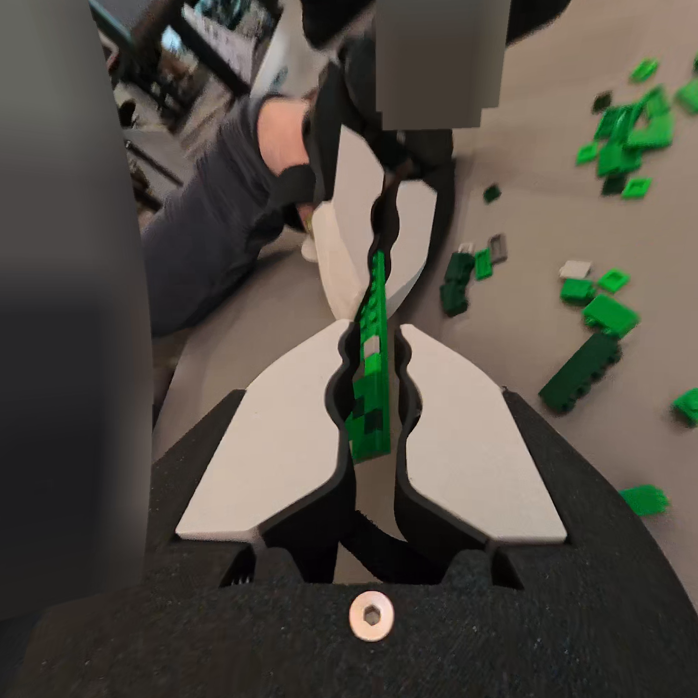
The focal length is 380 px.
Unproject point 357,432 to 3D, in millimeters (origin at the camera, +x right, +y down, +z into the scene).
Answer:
(4, 33, 148)

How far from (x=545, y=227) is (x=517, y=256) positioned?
0.73 inches

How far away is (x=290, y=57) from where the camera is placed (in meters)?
0.445

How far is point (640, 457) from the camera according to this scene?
120 millimetres

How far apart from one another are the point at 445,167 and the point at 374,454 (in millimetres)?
168

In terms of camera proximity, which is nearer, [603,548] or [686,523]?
[603,548]

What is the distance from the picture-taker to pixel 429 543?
2.75 inches

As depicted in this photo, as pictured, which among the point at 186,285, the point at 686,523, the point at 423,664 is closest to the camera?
the point at 423,664

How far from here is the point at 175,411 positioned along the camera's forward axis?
34.7 centimetres

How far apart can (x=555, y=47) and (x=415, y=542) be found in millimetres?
286

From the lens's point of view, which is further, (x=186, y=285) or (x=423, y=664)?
(x=186, y=285)

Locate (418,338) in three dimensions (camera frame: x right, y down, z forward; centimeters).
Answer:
(2.2, -0.3, 11.5)

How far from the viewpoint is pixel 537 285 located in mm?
169

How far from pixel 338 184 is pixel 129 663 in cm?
16.9

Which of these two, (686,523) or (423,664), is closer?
(423,664)

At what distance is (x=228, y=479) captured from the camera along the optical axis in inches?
2.88

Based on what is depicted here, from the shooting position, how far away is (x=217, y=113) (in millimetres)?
3332

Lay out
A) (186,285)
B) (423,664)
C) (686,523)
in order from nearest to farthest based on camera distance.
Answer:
(423,664) → (686,523) → (186,285)

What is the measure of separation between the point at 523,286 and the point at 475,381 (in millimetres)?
100

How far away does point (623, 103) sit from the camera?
17.6 centimetres

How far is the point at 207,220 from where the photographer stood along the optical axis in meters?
0.295

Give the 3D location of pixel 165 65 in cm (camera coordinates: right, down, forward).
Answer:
(-188.7, -294.4, 412.4)

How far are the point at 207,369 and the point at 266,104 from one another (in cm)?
21.1
